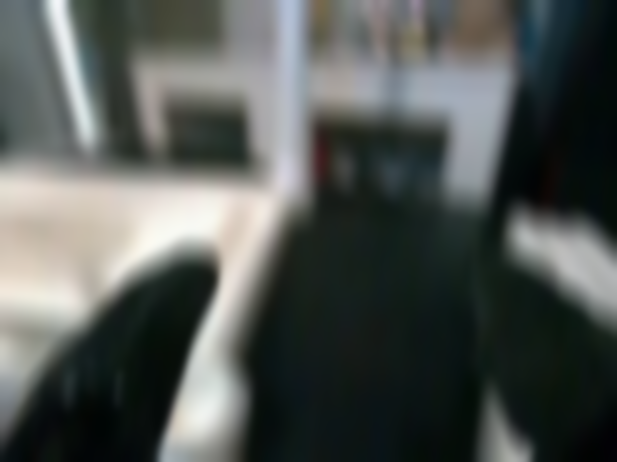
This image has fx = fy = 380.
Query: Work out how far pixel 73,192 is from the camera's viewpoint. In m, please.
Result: 0.572 metres.
